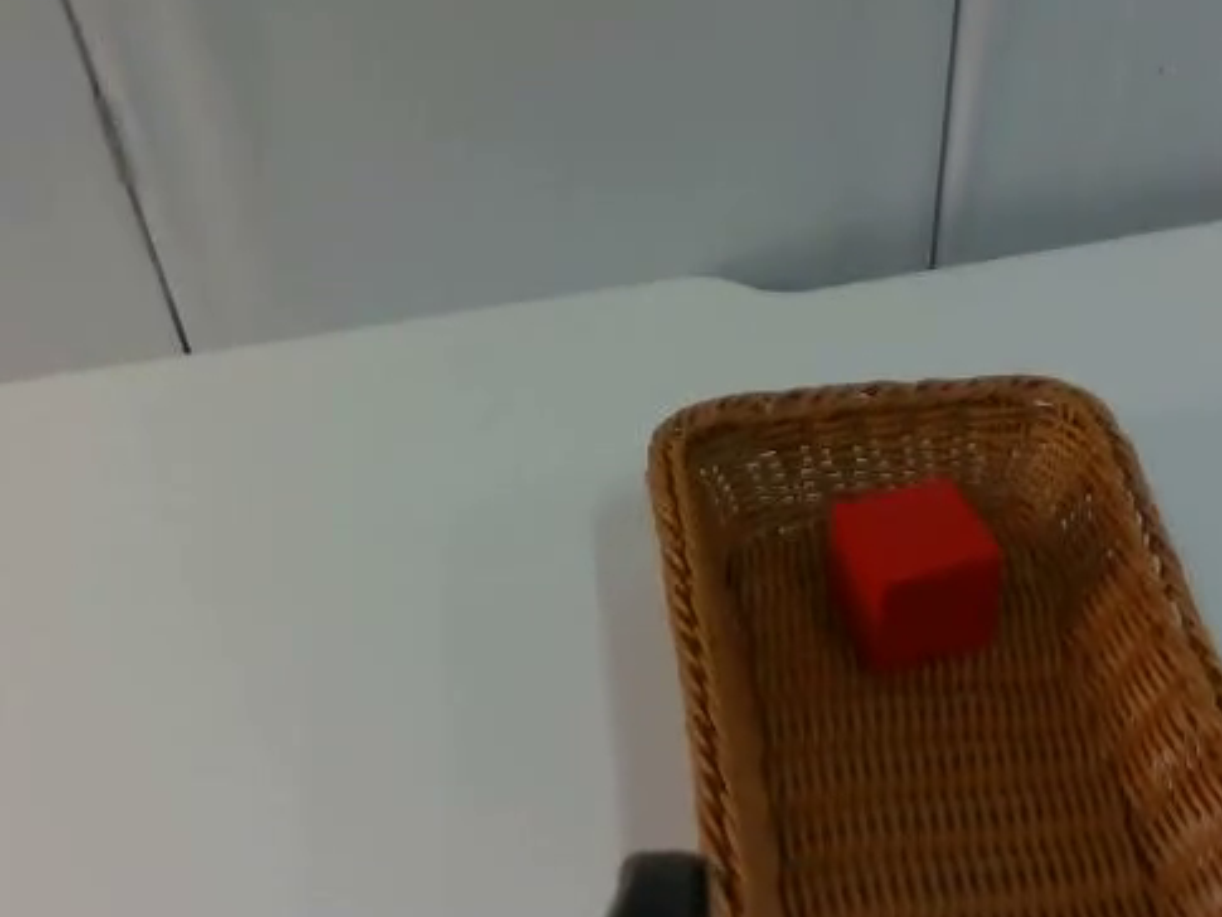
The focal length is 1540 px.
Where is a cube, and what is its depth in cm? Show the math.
Location: (918, 568)
Opposite edges: (831, 590), (1002, 556)
Span in pixels = √((1002 − 831)² + (590 − 556)²) = 174 px
Real span ≈ 6.9 cm
Depth = focal length × real span / span in pixels = 1540 × 6.9 / 174 = 61.1 cm
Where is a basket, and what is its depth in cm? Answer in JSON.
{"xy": [686, 633], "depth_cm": 54.9}
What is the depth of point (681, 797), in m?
0.578
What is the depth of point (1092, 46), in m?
0.767
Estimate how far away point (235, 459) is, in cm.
72.9
